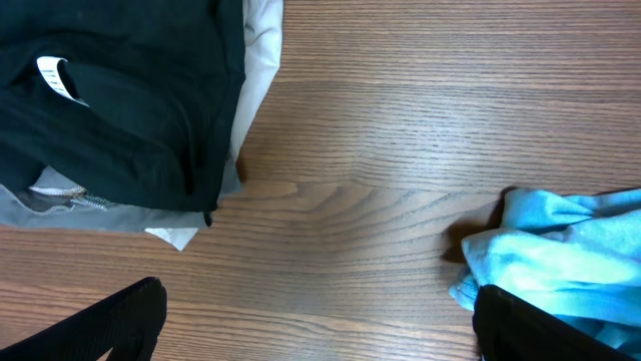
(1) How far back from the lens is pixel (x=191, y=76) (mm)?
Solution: 196 mm
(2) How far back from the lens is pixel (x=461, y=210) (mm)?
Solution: 280 mm
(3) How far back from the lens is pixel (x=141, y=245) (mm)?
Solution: 311 mm
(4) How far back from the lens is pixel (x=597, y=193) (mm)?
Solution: 269 mm
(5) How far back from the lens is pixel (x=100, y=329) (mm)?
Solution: 68 mm
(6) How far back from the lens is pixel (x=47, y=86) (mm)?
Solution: 191 mm
